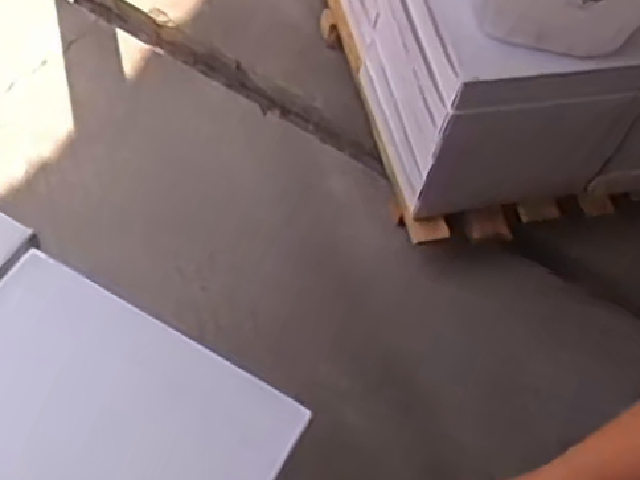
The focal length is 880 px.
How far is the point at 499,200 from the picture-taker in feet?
5.039

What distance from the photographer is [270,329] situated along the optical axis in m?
1.487

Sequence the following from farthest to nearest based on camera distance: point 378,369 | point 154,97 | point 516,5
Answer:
point 154,97
point 378,369
point 516,5

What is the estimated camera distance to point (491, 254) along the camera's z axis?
1.567 meters

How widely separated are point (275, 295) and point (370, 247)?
18.8 cm

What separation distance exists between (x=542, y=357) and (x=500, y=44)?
0.545 metres

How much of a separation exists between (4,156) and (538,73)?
3.181 ft

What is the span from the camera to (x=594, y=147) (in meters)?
1.452

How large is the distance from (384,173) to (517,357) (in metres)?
0.429

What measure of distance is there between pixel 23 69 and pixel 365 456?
0.999 meters

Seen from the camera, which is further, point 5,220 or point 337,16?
point 337,16

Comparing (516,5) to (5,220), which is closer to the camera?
(5,220)

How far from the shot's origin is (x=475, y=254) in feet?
5.124

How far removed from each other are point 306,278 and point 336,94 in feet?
1.289

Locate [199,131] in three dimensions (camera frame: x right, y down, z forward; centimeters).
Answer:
(-23.3, -20.9, 166.3)

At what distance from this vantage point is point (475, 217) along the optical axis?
153.8 centimetres

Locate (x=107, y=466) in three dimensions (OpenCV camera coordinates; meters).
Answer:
(-0.189, 0.201, 0.773)

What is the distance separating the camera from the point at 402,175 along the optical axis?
1.531 meters

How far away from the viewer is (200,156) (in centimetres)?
163.5

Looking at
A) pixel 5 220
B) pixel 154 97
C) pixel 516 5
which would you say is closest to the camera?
pixel 5 220

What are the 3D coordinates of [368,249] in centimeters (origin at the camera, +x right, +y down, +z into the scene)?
(8.4, 1.6, 155.0)

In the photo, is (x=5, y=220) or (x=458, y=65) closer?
(x=5, y=220)

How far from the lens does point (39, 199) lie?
1548 mm
